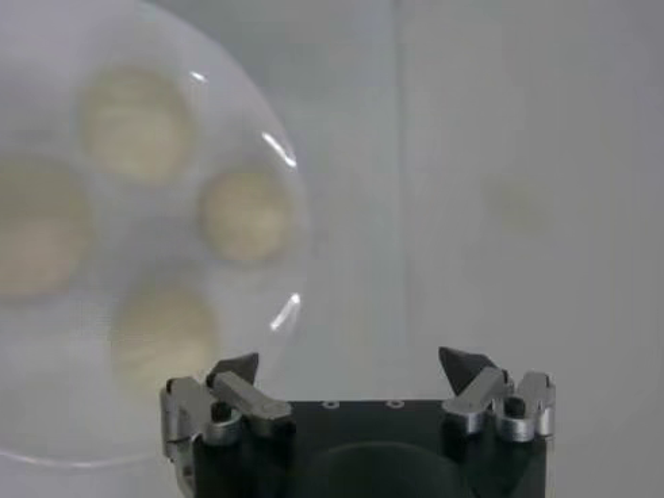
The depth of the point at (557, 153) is 48.9 cm.
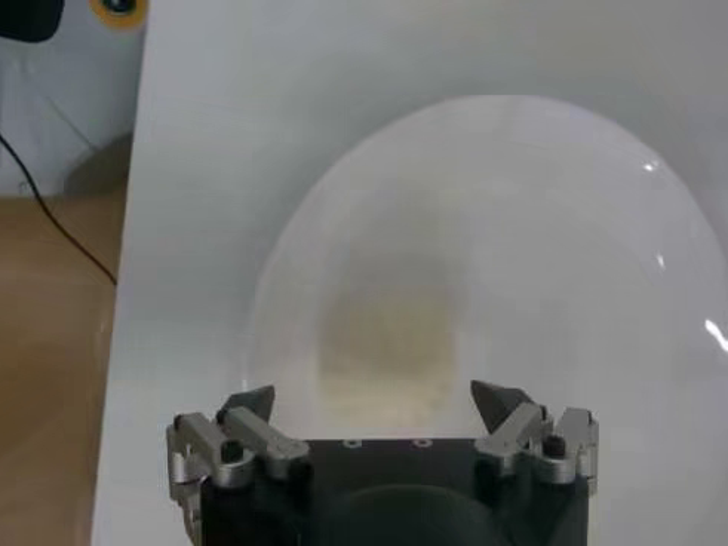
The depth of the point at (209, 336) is 27.1 cm.
